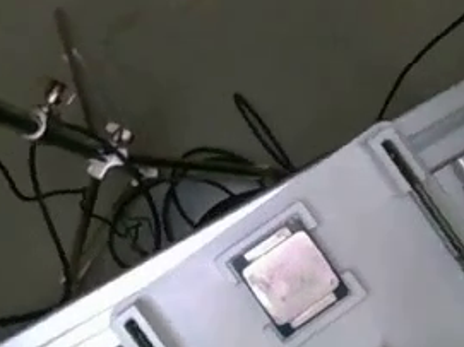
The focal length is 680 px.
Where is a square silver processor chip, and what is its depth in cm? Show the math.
Pixel: (293, 282)
Edge pixels: (264, 240), (316, 314)
Apparent size = √((316 - 264)² + (314 - 240)²) = 90 px
Physical size ≈ 5.0 cm
Depth = focal length · physical size / apparent size = 680 · 5.0 / 90 = 37.8 cm
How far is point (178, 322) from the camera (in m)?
0.379
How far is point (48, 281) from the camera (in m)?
1.227
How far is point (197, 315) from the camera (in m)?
0.379
